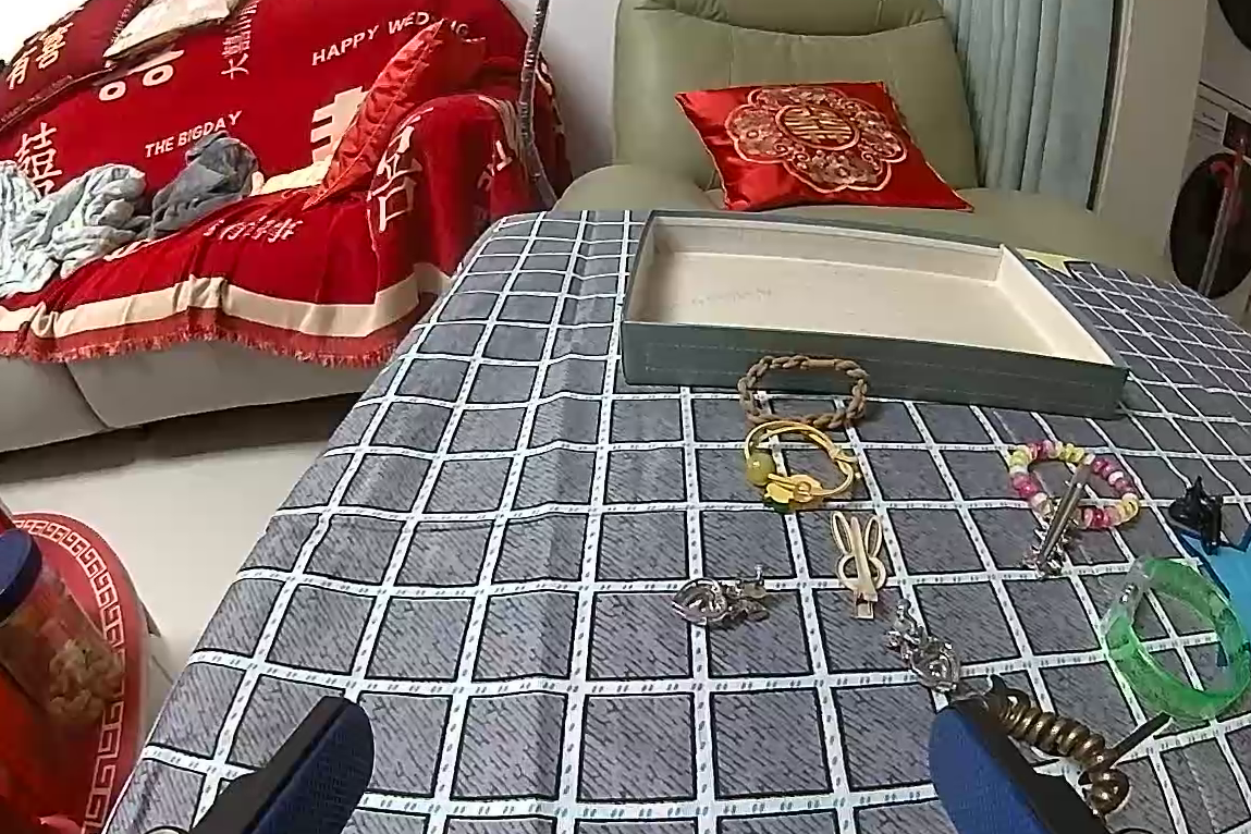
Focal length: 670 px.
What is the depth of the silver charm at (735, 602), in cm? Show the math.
Actual span: about 3.4 cm
Edges: (674, 605), (769, 601)
Span in the image = sqrt((769 - 674)^2 + (605 - 601)^2) = 95 px
Depth = focal length * actual span / span in the image = 670 * 3.4 / 95 = 24.0 cm
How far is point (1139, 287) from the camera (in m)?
0.526
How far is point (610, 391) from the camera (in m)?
0.344
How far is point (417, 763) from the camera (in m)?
0.187
